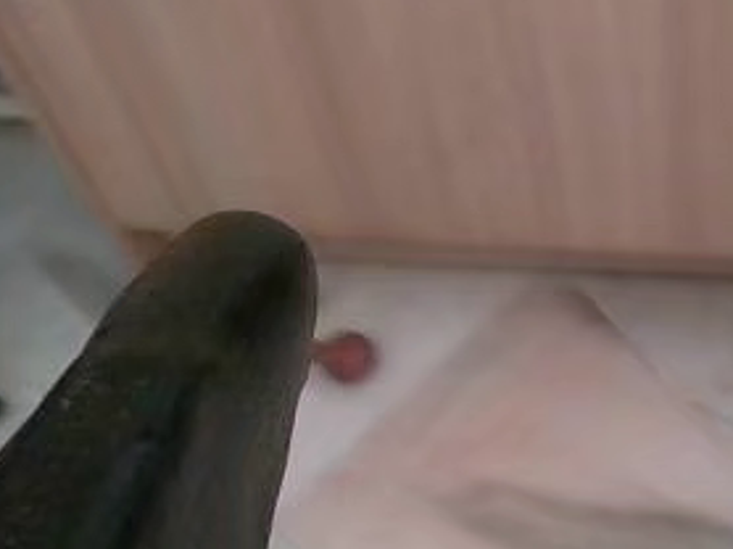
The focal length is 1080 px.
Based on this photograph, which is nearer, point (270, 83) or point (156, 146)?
point (270, 83)

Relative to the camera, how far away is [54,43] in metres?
0.752

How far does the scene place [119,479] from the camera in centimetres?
6.7

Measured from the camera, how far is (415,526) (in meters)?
0.772

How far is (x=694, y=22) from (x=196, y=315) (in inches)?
22.05

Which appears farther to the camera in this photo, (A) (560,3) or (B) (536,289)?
(B) (536,289)

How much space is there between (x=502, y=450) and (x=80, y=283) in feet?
1.407

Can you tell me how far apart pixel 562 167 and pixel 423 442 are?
24.0 cm

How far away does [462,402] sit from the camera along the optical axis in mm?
830

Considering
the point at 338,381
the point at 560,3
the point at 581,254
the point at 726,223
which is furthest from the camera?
the point at 338,381

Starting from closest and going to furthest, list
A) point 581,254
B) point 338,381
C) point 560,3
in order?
point 560,3 → point 581,254 → point 338,381

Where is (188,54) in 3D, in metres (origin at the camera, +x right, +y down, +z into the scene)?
(-0.113, -0.143, 0.725)

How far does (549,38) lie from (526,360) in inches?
11.76

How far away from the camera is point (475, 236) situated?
0.799 meters

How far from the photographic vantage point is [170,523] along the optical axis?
0.069m

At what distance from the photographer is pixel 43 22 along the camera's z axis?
738 mm

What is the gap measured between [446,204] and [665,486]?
0.256 metres

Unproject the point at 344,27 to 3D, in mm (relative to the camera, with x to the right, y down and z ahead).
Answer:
(-13, -151, 669)

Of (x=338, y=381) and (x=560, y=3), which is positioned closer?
(x=560, y=3)

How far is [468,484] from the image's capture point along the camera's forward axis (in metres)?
0.784

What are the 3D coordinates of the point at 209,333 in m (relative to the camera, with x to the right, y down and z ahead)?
(-0.011, 0.004, 0.082)

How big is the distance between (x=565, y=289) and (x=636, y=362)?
0.311 feet

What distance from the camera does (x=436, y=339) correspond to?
874mm
